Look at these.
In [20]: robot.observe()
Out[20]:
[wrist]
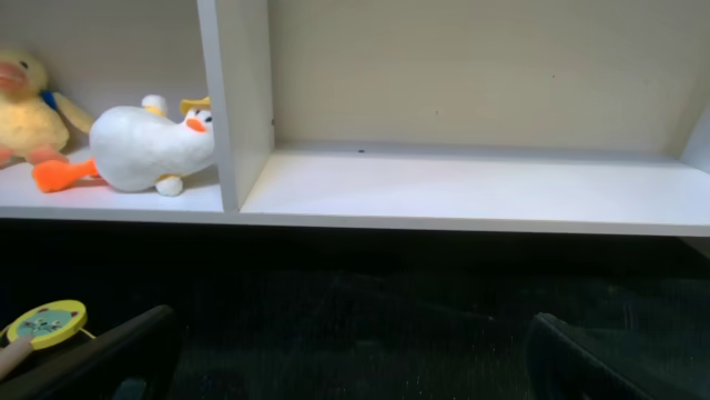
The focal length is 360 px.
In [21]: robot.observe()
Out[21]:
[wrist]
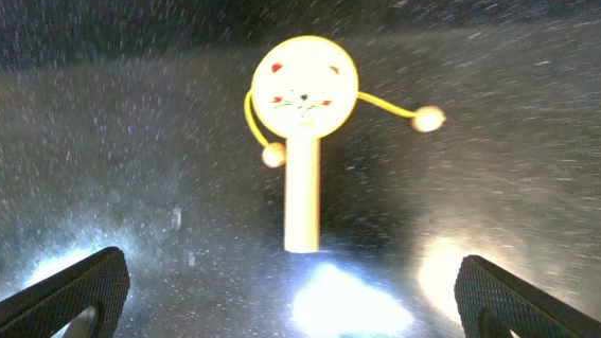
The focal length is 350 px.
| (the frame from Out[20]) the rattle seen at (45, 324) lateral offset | left by 24.7 centimeters |
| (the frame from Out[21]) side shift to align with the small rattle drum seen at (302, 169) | right by 0.3 centimeters |
